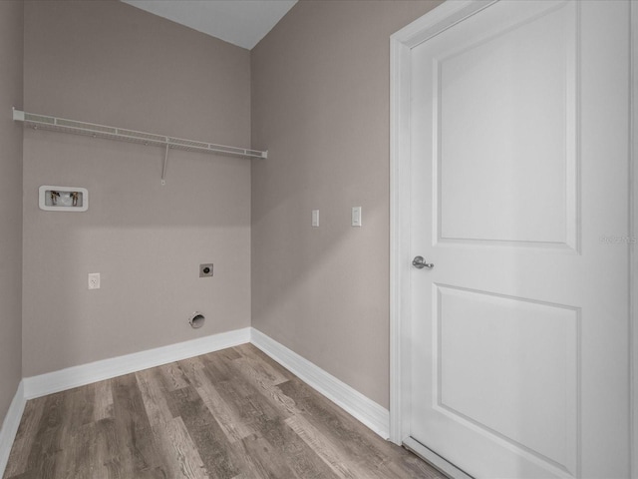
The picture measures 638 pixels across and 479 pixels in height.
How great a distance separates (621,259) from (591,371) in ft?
1.21

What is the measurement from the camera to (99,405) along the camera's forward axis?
1894 millimetres

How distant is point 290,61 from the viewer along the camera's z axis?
233 cm

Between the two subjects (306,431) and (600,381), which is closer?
(600,381)

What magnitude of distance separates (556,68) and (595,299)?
77 cm

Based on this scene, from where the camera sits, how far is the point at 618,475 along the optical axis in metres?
1.00

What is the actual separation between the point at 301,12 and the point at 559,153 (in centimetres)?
190

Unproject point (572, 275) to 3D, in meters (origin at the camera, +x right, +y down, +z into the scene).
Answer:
(0.83, 0.12, 1.07)

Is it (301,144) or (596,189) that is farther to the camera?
(301,144)

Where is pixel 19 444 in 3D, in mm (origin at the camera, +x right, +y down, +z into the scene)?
(-1433, 980, 1557)

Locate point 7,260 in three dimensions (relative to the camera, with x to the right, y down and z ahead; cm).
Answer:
(-150, 10, 157)

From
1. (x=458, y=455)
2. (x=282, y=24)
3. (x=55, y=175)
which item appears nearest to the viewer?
(x=458, y=455)

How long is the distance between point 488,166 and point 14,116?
2.30 m

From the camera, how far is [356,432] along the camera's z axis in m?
1.66

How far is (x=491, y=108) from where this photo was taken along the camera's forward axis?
126cm

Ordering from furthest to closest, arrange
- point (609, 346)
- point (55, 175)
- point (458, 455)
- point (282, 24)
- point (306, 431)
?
point (282, 24) > point (55, 175) > point (306, 431) > point (458, 455) > point (609, 346)

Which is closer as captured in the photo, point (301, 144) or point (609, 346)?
point (609, 346)

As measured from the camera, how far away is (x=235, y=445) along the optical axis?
61.5 inches

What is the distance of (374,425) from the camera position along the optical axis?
1.69 m

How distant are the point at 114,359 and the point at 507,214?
2554 millimetres

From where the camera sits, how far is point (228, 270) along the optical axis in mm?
2785

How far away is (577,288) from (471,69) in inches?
36.2

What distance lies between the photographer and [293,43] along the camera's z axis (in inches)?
89.9
